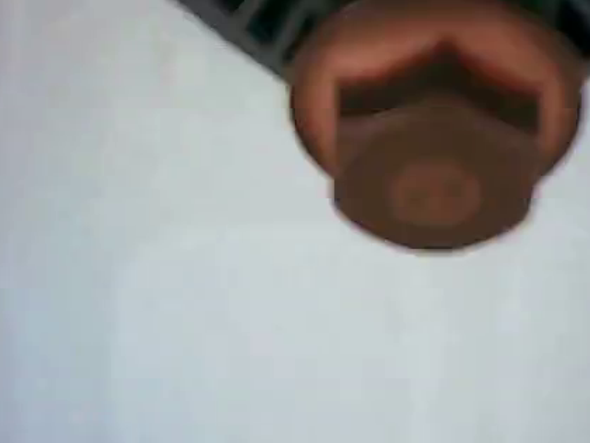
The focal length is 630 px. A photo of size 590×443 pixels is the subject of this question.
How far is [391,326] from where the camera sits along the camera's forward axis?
0.826 feet

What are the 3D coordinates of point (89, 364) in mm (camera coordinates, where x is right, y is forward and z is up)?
(-86, 262, -60)

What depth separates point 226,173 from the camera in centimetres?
25.1

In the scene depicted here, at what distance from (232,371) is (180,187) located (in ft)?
0.256

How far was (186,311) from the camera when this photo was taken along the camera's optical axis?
10.13 inches

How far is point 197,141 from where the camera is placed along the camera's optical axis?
0.250m

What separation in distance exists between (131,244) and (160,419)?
0.075 meters

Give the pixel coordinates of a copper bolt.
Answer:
(434,138)

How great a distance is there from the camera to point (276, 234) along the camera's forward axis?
9.91 inches

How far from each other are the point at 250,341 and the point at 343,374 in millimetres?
40

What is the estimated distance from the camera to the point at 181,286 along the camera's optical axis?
0.841 feet

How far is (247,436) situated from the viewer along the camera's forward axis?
0.853 feet

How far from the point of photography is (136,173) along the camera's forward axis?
9.92 inches

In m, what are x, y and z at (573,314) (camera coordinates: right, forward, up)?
(0.107, 0.247, -0.036)
